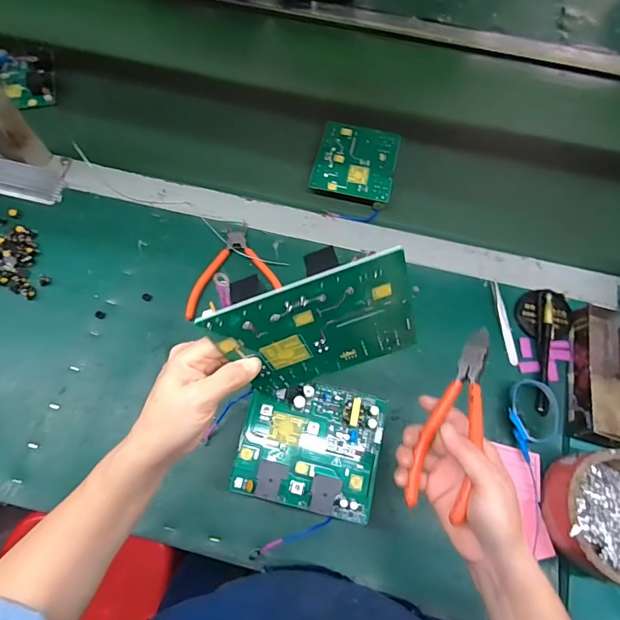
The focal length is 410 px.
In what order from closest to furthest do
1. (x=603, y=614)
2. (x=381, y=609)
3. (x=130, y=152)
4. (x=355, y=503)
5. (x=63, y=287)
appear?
(x=381, y=609) → (x=355, y=503) → (x=603, y=614) → (x=63, y=287) → (x=130, y=152)

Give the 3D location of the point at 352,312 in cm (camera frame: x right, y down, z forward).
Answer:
(2.8, 0.1, 27.0)

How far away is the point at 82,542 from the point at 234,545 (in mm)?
205

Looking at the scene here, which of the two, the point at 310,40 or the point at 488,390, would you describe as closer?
the point at 488,390

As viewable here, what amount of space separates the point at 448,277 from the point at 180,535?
0.45 meters

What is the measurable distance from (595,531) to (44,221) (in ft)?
2.50

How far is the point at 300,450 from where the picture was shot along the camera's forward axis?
1.284 ft

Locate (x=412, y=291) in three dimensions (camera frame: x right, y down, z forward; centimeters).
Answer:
(13.7, -2.5, 54.0)

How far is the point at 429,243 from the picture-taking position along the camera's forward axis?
22.60 inches

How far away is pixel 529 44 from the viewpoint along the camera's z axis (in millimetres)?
715

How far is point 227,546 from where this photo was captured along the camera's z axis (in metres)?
0.42

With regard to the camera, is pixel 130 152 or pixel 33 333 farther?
pixel 130 152

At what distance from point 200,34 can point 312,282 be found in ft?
2.74

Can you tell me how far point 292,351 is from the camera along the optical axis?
0.29 metres

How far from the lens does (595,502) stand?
1.436ft

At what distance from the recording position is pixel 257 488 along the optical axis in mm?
360

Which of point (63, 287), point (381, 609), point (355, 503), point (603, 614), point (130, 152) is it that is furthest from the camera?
point (130, 152)

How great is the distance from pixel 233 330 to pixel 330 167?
15.83 inches

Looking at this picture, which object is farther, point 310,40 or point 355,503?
point 310,40

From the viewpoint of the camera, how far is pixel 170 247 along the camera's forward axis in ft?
1.79

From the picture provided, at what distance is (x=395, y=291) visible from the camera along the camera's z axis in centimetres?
26.6

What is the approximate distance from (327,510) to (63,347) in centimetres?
36.6

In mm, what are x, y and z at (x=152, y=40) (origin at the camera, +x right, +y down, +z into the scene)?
(-326, -559, 842)
